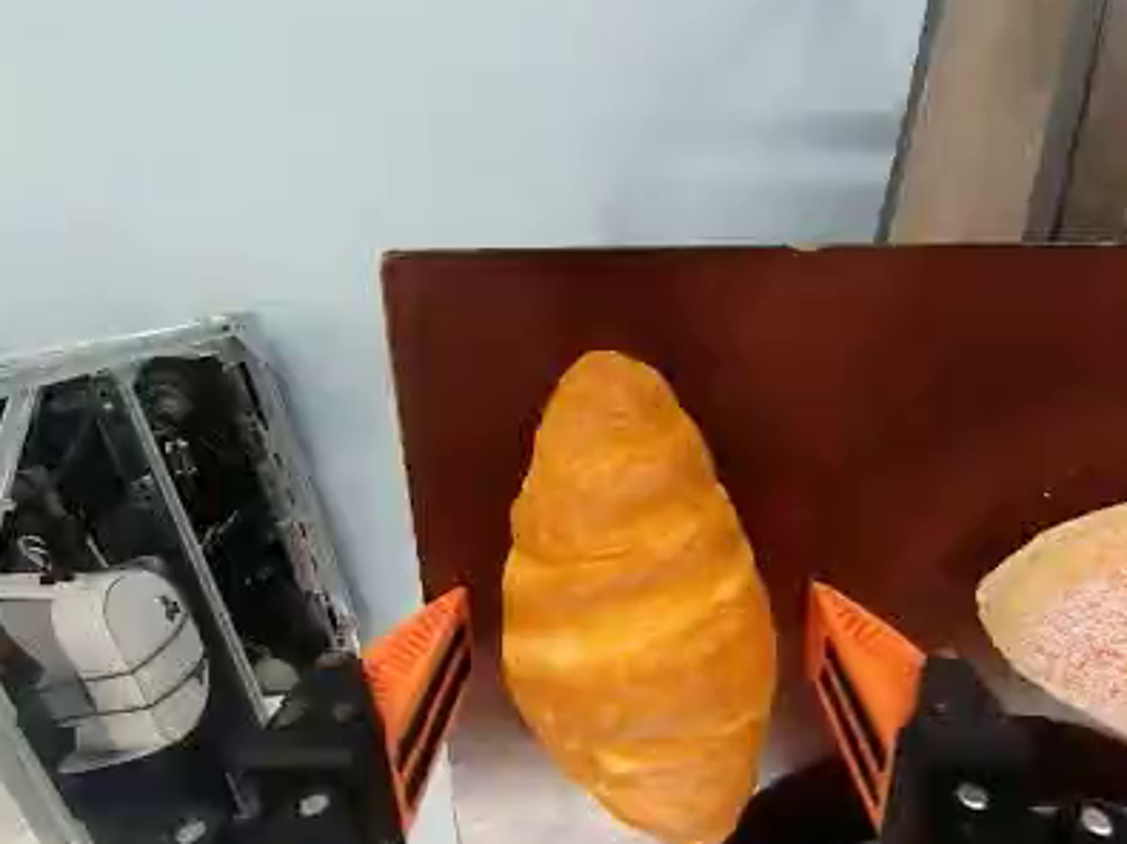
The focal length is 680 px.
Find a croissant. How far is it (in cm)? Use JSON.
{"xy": [640, 634], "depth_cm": 14.6}
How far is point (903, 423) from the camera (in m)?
0.177
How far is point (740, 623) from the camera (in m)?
0.154
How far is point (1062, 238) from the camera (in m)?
0.275
